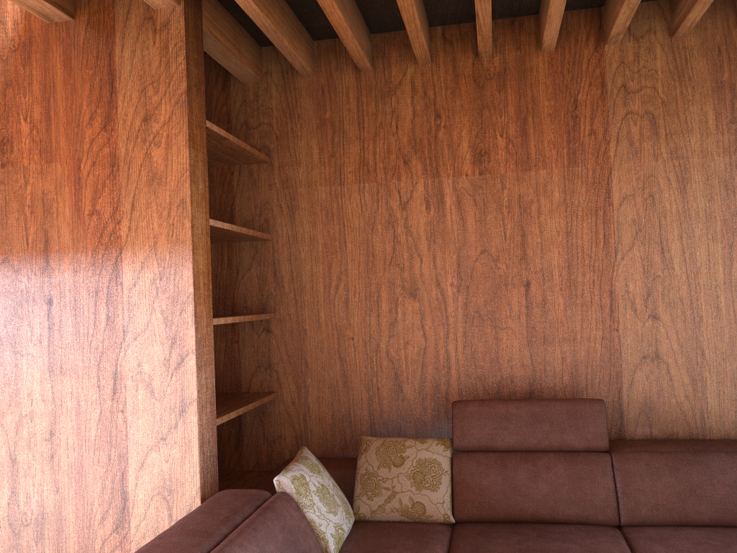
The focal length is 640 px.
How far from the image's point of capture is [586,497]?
2465 mm

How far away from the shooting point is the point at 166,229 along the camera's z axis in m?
2.29

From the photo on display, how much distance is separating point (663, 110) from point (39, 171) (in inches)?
101

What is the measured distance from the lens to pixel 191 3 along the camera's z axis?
2352 mm

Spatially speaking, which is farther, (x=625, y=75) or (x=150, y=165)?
(x=625, y=75)

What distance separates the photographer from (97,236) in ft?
7.67

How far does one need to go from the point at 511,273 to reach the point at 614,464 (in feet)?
2.97

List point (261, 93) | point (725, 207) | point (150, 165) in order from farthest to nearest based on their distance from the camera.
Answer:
point (261, 93) > point (725, 207) > point (150, 165)

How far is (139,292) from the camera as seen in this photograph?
2.30 meters

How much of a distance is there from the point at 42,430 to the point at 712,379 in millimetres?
2701

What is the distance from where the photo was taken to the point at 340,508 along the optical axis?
2.38 m

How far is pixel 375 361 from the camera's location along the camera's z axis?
9.83ft

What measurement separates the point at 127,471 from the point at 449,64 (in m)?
2.20

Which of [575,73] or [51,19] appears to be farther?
[575,73]

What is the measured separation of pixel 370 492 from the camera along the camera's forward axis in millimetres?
2590

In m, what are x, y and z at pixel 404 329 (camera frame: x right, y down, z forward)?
(0.12, 0.23, 2.97)

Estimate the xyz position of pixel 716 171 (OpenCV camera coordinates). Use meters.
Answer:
(1.45, -0.47, 2.75)

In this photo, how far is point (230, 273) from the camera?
3.14 meters

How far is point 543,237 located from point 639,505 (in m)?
1.17

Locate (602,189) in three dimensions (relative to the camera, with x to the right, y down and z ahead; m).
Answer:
(0.99, -0.40, 2.83)

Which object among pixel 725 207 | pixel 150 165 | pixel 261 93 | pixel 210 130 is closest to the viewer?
pixel 150 165

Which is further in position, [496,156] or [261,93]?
[261,93]

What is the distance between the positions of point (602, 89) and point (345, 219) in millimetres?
1293
